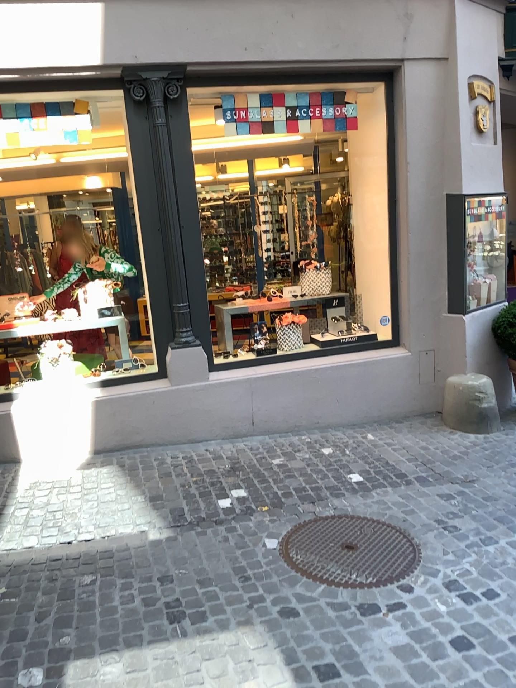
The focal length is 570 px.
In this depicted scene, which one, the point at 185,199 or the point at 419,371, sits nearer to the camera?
the point at 185,199

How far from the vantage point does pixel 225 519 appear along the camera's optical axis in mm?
3391

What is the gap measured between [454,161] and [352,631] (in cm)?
369

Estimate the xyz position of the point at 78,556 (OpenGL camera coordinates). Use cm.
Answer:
(-95, -113, -302)

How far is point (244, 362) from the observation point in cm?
474

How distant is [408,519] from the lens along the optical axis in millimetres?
3316

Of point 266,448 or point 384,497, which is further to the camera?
point 266,448

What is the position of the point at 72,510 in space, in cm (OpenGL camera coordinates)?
(-115, -104, -353)

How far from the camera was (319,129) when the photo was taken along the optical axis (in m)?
4.61

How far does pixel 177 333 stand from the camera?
4.53 meters

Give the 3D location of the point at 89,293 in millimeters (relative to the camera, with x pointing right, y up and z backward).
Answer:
(-1473, 424, -4969)

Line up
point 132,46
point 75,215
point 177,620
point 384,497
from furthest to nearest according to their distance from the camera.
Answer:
point 75,215 > point 132,46 > point 384,497 > point 177,620

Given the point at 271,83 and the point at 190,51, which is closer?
the point at 190,51

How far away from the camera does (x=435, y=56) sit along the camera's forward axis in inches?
174

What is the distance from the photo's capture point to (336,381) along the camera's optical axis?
4.77 metres

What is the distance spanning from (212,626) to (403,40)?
13.7 ft

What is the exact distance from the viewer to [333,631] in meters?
2.35

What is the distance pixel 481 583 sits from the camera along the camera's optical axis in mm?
2654

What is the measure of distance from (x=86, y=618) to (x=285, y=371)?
8.40 ft

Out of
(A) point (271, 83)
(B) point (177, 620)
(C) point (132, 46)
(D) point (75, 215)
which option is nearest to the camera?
(B) point (177, 620)

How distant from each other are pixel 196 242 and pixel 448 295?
215 centimetres

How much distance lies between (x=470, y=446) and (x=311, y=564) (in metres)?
2.00

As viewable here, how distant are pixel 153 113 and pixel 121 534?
2887 millimetres
